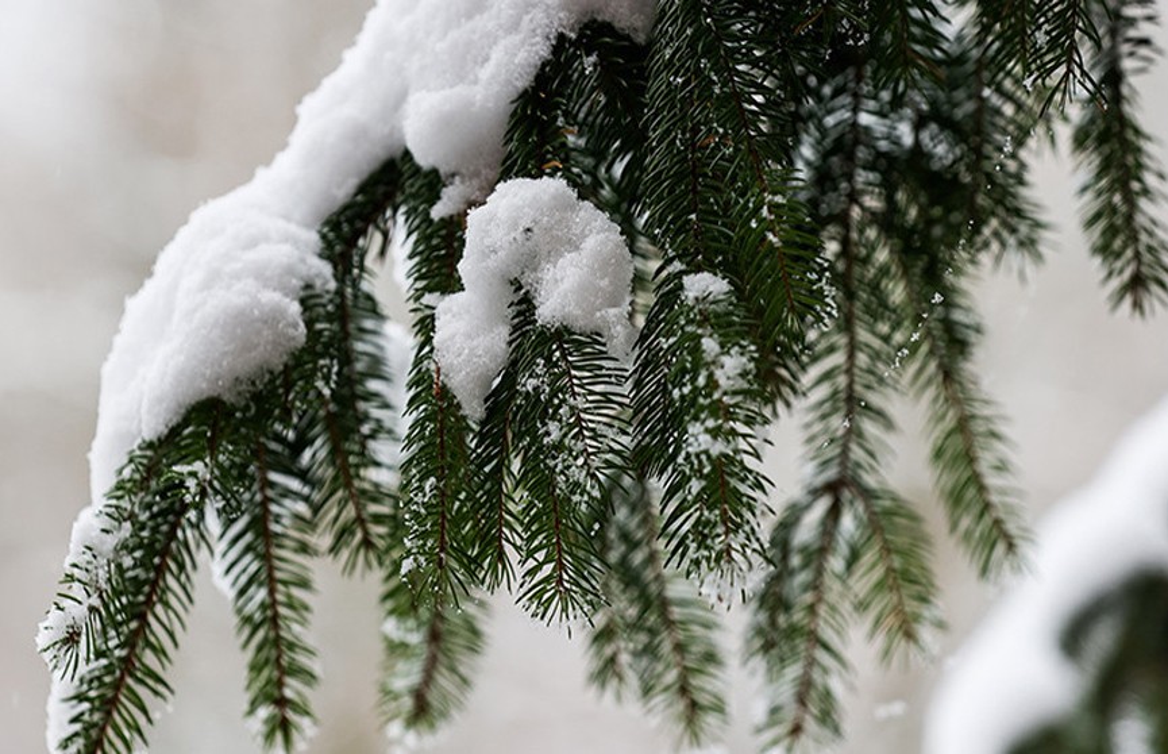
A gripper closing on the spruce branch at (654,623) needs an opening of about 4.4 centimeters.
